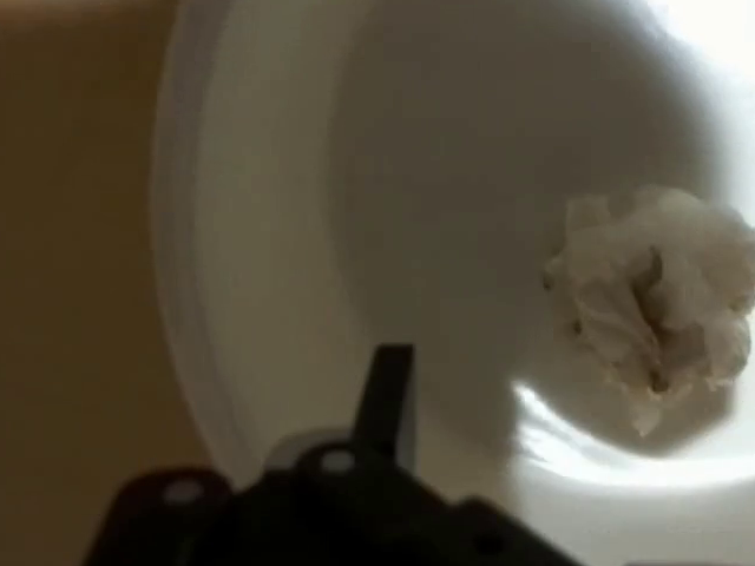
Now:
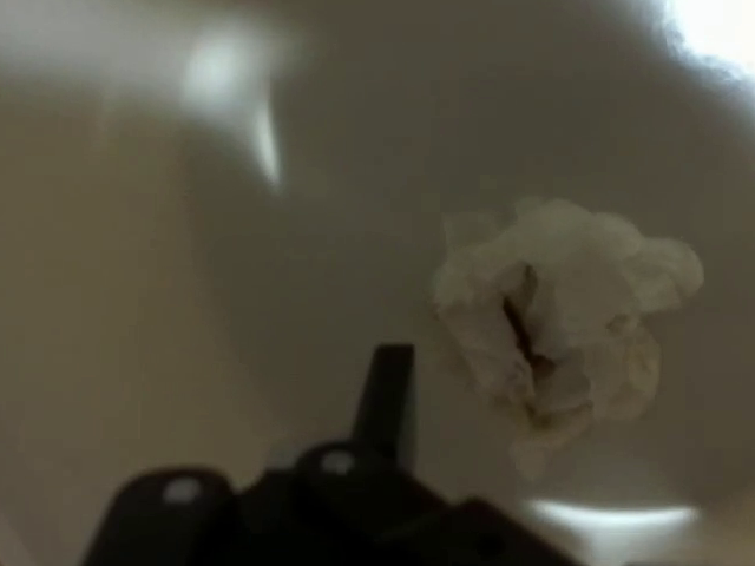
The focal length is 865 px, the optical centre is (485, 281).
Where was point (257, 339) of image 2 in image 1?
[389, 312]
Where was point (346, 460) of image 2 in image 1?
on the gripper
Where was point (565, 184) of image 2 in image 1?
[669, 176]
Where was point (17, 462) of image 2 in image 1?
[262, 421]
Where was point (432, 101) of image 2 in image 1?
[554, 101]
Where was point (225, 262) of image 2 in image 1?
[363, 243]
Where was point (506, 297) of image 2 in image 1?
[636, 279]
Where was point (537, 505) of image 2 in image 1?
[631, 461]
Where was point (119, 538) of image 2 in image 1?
on the gripper
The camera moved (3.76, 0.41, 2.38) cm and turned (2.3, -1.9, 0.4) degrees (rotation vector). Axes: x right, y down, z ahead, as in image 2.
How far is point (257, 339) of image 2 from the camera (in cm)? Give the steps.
In image 1: (389, 312)
Lens distortion: small
With the camera's turn undone = (389, 312) rotated by (-2.3, 1.9, -0.4) degrees = (418, 347)
Parallax in x = 418 − 257 = 161 px
Pixels from centre = 418 − 485 = -67 px
Depth = (focal length × move right − pixels from centre × move ahead) / parallax = (865 × 3.76 − (-67) × 2.38) / 161 = (3252.4 − (-159.46)) / 161 = 3411.86 / 161 = 21.2 cm
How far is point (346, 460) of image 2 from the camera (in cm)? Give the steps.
In image 1: it moves with the camera, so can't triangulate
Depth ≈ 11.5 cm
